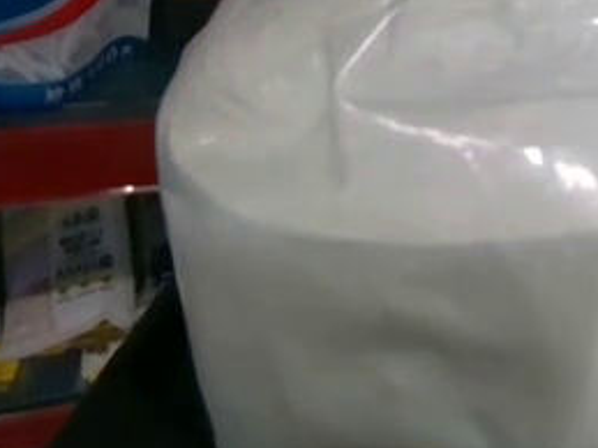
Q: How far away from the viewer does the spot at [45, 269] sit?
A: 737 mm
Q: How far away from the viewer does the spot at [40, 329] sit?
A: 725 mm
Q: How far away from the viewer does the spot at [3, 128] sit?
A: 381 mm
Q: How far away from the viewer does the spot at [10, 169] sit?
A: 391 mm
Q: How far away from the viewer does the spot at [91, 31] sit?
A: 362 mm
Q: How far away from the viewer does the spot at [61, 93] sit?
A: 384 mm
